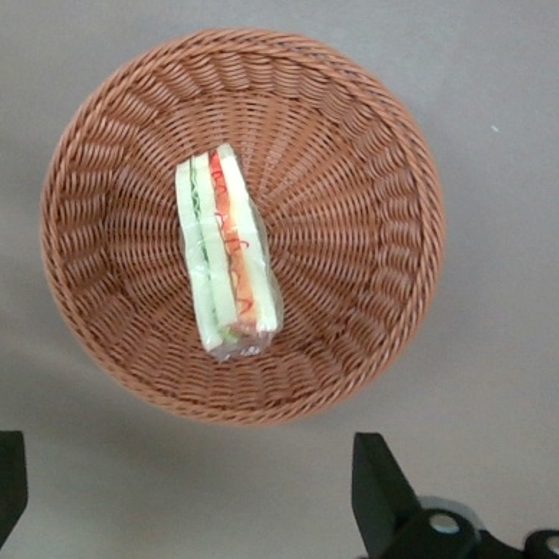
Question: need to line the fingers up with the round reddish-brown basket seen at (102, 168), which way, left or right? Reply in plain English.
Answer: Left, as far as I can tell.

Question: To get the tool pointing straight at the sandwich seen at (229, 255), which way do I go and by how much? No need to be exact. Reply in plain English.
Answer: 1cm right and 2cm up should do it.

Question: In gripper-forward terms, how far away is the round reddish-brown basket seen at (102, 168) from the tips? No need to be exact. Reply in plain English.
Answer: About 29cm along the axis.

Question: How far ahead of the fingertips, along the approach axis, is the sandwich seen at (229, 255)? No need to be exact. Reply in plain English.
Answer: 21cm or so.

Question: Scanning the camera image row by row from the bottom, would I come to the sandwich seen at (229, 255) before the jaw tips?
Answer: No.

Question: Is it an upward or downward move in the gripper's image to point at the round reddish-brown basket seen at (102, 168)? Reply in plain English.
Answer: I'd say up.

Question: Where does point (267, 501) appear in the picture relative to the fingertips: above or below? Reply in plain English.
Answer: In the picture, point (267, 501) is below the fingertips.

